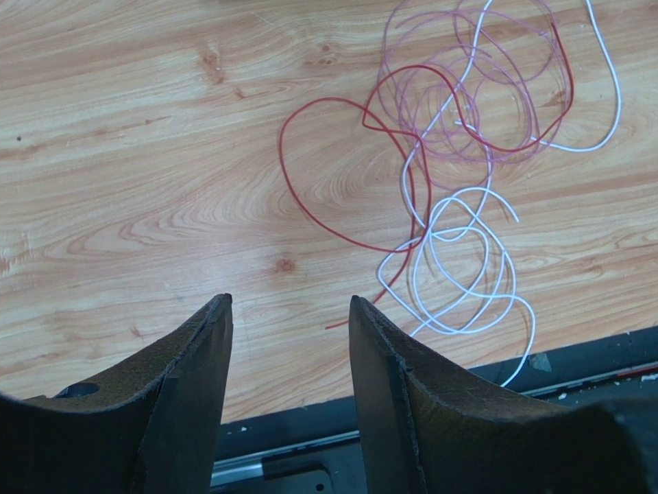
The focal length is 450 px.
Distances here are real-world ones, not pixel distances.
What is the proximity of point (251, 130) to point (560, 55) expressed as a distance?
0.860ft

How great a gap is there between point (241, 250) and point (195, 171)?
0.073 m

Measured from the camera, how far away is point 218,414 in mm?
116

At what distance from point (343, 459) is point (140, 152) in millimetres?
299

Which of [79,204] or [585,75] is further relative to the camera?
[585,75]

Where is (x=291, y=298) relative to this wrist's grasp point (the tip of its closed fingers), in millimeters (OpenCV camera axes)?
(-18, 22, 211)

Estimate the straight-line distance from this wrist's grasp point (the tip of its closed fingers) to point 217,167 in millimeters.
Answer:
232

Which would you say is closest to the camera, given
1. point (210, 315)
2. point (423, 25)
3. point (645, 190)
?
point (210, 315)

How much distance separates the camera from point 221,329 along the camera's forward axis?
119mm

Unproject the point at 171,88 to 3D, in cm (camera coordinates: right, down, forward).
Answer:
(-12.6, -12.6, 34.6)

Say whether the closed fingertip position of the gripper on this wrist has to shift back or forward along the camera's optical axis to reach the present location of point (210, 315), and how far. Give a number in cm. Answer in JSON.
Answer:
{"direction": "back", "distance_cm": 3.2}

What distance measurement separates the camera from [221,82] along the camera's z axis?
1.149ft

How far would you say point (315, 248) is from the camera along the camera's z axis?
361 mm

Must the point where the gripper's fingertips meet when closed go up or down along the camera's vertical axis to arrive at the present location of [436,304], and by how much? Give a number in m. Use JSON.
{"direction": "down", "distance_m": 0.027}

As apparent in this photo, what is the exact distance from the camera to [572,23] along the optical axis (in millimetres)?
383

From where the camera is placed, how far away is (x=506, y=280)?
14.96 inches

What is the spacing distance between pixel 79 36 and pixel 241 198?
0.182 m

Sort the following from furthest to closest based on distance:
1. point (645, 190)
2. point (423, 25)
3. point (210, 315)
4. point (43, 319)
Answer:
point (645, 190)
point (423, 25)
point (43, 319)
point (210, 315)

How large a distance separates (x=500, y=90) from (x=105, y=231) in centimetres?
34.1

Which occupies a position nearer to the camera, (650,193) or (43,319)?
(43,319)

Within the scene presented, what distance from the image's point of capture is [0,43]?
329mm

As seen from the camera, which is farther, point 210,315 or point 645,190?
point 645,190

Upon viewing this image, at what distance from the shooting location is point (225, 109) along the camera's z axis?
1.151ft

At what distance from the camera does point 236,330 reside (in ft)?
1.165

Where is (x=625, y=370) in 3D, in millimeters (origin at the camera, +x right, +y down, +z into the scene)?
(254, 107, 401)

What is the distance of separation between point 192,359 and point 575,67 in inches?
16.20

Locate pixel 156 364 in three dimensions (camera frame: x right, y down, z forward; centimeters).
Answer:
(-3.4, 2.3, 8.4)
